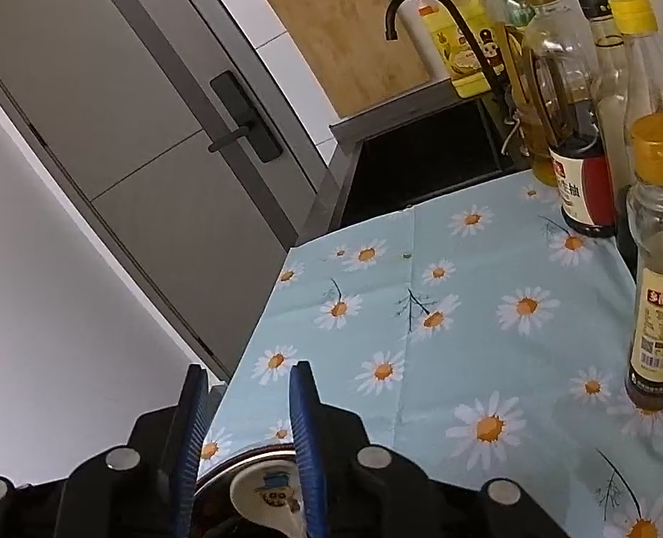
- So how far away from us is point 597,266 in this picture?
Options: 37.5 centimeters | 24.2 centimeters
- 37.5 centimeters
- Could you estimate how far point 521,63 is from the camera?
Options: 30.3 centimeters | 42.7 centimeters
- 42.7 centimeters
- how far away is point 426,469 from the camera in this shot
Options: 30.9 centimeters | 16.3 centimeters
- 30.9 centimeters
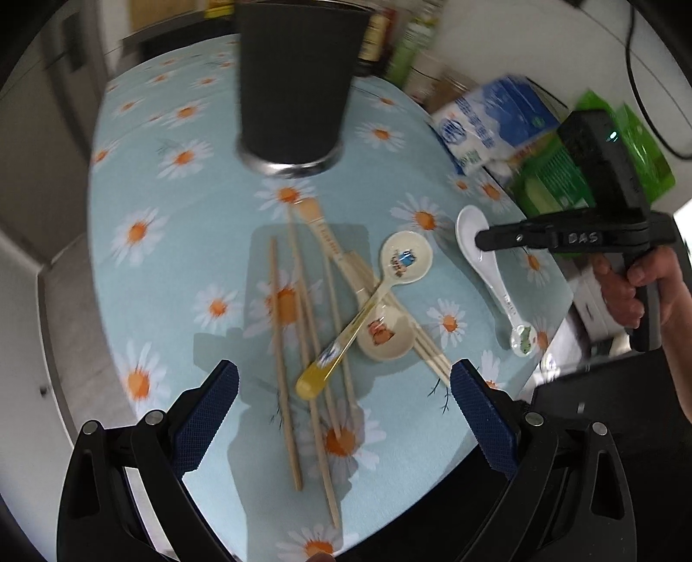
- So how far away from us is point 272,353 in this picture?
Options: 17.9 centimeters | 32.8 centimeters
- 17.9 centimeters
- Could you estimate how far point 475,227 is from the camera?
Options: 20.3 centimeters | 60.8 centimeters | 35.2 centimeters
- 20.3 centimeters
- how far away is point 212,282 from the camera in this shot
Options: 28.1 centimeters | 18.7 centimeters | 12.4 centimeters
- 18.7 centimeters
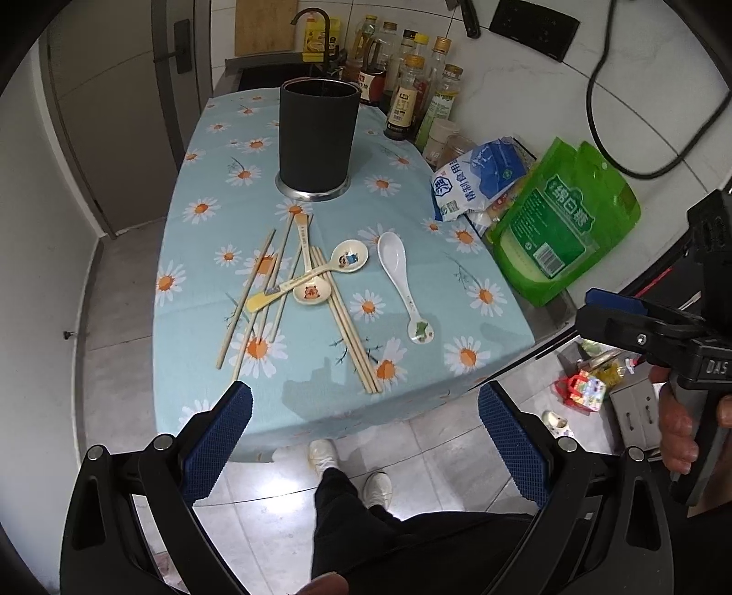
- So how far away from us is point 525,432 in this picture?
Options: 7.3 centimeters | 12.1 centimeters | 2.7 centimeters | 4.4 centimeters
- 7.3 centimeters
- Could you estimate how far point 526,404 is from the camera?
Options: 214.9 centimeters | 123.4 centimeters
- 123.4 centimeters
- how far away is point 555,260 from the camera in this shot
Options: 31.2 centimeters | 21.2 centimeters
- 31.2 centimeters
